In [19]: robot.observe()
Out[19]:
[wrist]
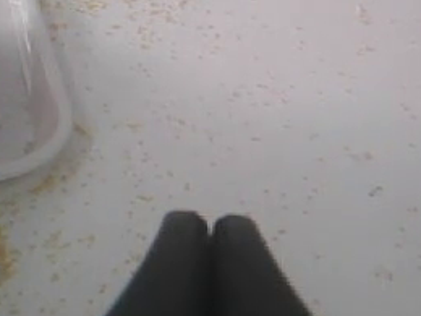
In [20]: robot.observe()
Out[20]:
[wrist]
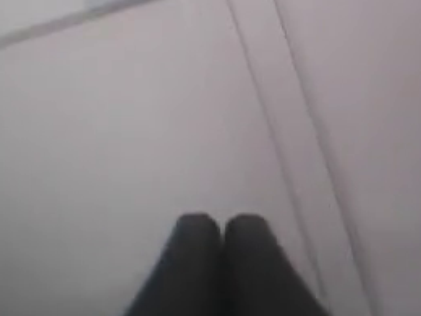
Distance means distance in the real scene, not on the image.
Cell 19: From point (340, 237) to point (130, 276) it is 9 centimetres.
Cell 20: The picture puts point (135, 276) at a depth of 115 centimetres.
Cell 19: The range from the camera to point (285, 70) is 42 centimetres.
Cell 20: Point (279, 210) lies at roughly 110 centimetres from the camera.
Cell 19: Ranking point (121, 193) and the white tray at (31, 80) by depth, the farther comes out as the white tray at (31, 80).
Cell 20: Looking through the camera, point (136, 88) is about 106 centimetres away.
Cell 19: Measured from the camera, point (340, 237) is 34 centimetres away.
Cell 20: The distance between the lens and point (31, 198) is 113 centimetres.
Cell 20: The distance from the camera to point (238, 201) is 110 centimetres.
